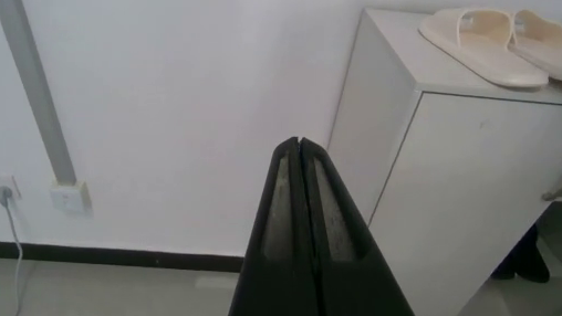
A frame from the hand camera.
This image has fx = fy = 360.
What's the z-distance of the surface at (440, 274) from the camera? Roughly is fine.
I'd estimate 671 mm.
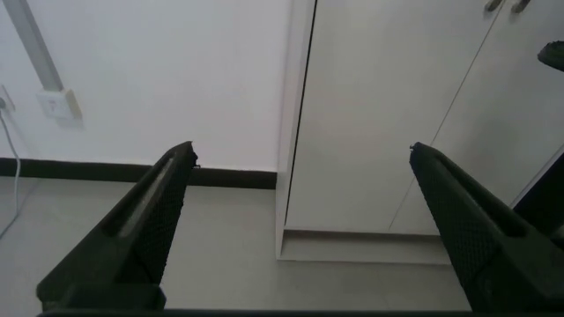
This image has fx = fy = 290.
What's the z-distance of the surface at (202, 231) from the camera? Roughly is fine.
I'd estimate 849 mm.
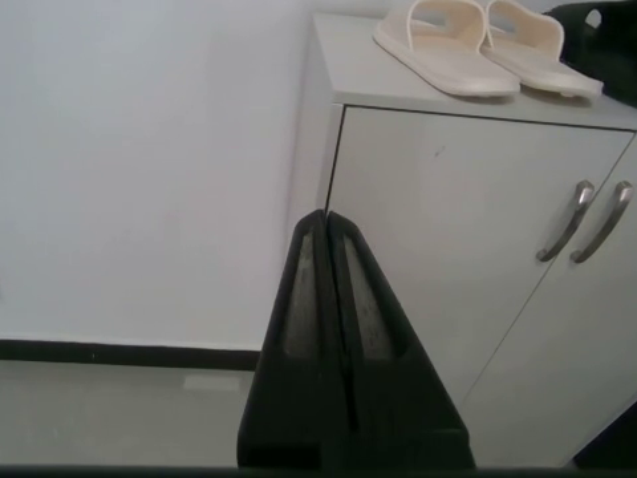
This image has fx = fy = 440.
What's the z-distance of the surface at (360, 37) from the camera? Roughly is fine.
I'd estimate 504 mm.
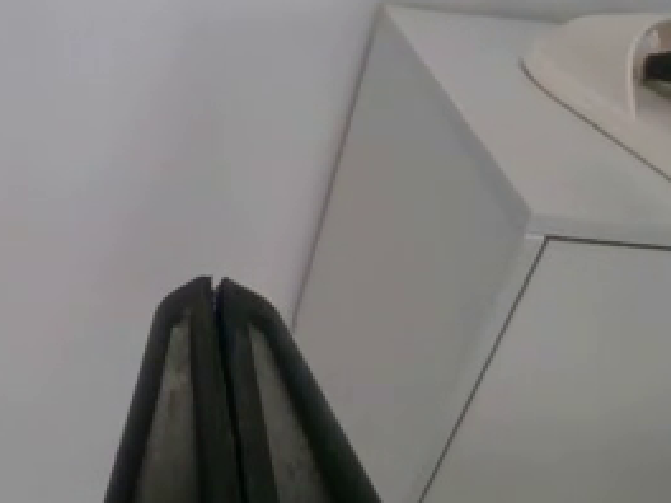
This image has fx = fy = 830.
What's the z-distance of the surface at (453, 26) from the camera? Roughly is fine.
I'd estimate 625 mm.
